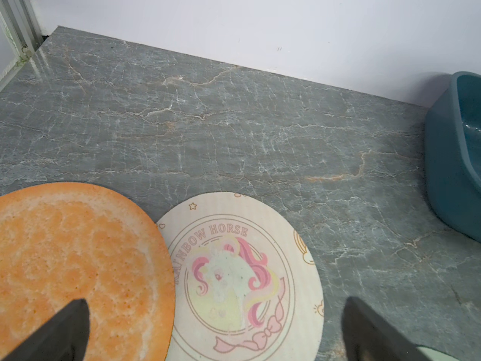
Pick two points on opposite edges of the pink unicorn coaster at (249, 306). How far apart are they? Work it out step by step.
Physical size ≈ 13.8 cm
Opposite edges: (176, 296), (322, 295)
Size in the image = √((322 - 176)² + (296 - 295)²) = 146 px
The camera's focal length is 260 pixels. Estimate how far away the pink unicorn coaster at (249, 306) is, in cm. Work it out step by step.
Depth = focal length · physical size / size in the image = 260 · 13.8 / 146 = 24.6 cm
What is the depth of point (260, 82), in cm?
40.6
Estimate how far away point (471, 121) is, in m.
0.405
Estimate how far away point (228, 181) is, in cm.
30.1
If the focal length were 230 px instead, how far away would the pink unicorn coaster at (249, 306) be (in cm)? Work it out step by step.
Depth = focal length · physical size / size in the image = 230 · 13.8 / 146 = 21.7 cm
